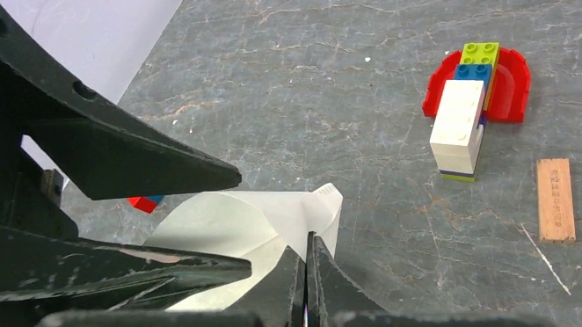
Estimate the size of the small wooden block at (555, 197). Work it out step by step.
Actual span ~ 7.4 cm
Edge pixels: (553, 159), (558, 242)
Apparent span = sqrt((558 - 553)**2 + (242 - 159)**2) = 83 px
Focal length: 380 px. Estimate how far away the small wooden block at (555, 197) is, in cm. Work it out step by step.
Depth = focal length * actual span / apparent span = 380 * 7.4 / 83 = 33.9 cm
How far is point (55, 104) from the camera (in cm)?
13.4
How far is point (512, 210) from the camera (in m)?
0.35
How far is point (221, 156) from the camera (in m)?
0.54
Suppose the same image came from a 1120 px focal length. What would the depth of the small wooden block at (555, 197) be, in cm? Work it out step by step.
Depth = focal length * actual span / apparent span = 1120 * 7.4 / 83 = 99.9 cm
